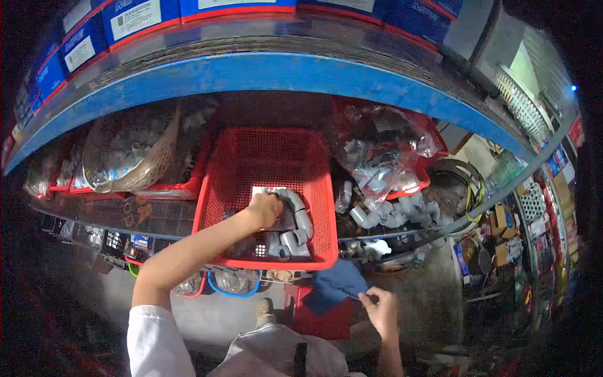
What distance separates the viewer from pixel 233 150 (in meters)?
0.470

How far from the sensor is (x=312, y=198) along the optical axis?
500mm

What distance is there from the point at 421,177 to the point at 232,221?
0.549 metres

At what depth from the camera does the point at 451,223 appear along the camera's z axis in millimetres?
534

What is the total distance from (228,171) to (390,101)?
430mm

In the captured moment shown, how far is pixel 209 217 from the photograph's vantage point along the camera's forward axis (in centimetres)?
38.2

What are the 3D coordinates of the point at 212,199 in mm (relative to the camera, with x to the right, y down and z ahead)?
(-188, 19, 407)

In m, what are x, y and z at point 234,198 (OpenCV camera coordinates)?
(-0.160, 0.020, 0.482)

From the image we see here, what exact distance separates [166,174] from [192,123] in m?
0.150

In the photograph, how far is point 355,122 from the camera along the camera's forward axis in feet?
1.407

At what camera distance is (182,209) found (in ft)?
1.498

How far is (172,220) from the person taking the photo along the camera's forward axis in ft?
1.434

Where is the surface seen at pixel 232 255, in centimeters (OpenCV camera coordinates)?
(-13.6, 14.0, 38.5)

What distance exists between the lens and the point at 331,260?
13.11 inches

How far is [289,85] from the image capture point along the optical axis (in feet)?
0.387
